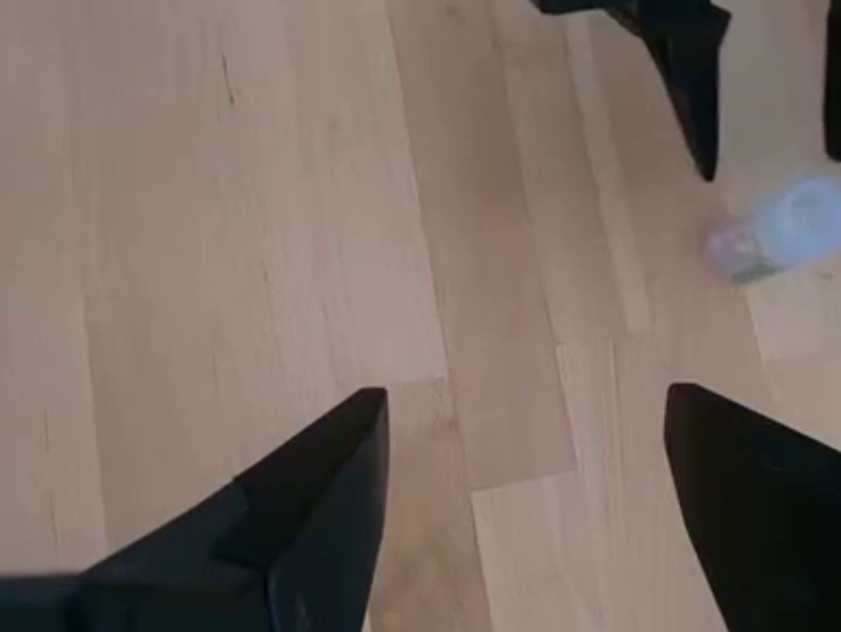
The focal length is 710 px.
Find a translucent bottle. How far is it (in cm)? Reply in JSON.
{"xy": [802, 221], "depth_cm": 28.2}
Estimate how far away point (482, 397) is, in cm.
30.0
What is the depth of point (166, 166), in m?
0.298
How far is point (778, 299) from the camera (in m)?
0.327
